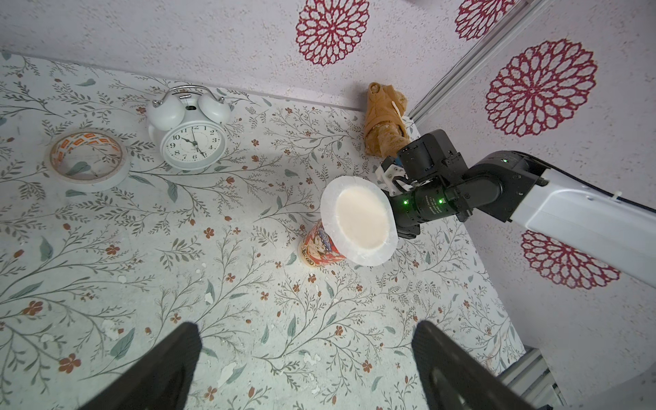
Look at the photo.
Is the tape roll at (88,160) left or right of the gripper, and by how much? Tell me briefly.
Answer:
Roughly 34.3 centimeters left for the tape roll at (88,160).
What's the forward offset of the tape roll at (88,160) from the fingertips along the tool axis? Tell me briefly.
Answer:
28.1 centimeters in the pointing direction.
